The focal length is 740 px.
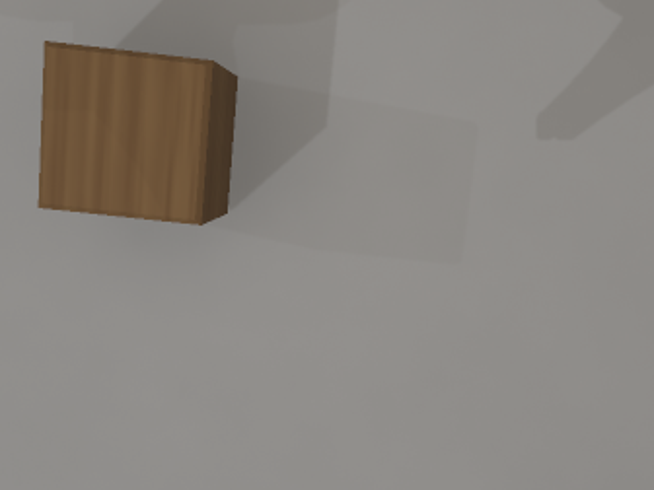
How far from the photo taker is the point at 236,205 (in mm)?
232

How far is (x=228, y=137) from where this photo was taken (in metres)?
0.220

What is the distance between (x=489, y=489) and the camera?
23.9 cm

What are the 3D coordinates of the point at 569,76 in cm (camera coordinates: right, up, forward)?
(7.4, 5.1, 22.3)

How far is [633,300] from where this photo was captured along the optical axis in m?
0.230

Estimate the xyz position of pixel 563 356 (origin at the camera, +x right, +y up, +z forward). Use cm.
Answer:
(7.7, -3.6, 23.3)

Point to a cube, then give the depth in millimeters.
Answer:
(135, 135), 189 millimeters

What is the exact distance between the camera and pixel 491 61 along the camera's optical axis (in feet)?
0.732

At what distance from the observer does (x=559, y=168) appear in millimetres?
226

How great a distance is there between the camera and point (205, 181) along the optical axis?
7.58 inches

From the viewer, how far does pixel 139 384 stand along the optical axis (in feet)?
0.788

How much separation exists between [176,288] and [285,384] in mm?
46
